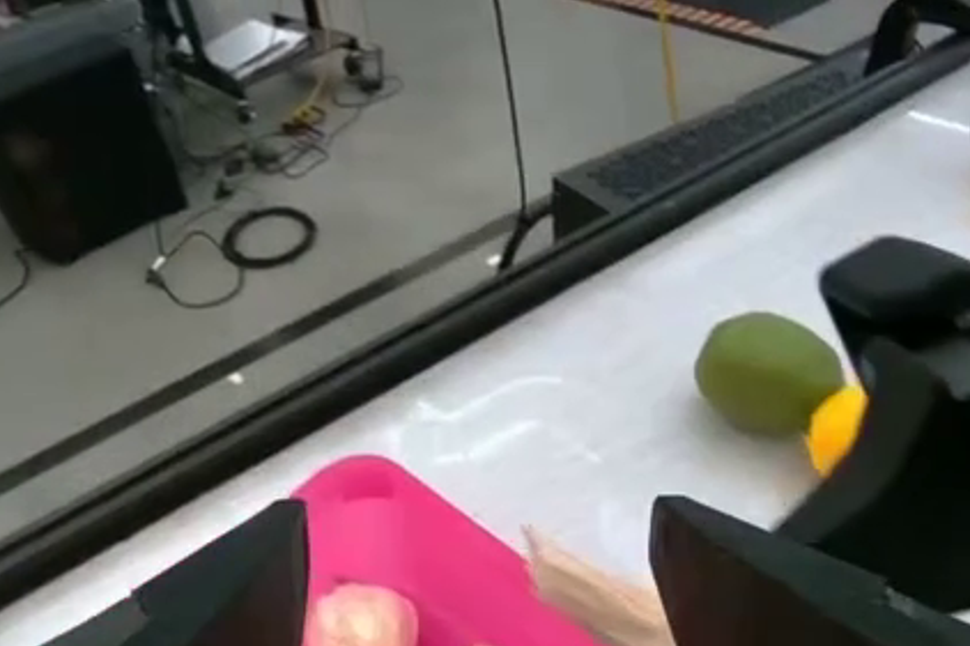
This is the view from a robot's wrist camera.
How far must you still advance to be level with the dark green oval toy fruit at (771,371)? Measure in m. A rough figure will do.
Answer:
Close to 0.20 m.
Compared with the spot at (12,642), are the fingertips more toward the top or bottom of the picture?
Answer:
The fingertips are nearer the top of the picture than the spot at (12,642).
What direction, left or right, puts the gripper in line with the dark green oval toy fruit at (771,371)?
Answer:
Right.
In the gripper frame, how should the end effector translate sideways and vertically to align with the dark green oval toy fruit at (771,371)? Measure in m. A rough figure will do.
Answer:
It's 0.14 m to the right and 0.03 m down in the gripper's frame.
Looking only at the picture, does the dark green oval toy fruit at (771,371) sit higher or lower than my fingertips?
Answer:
The dark green oval toy fruit at (771,371) is higher in the picture.
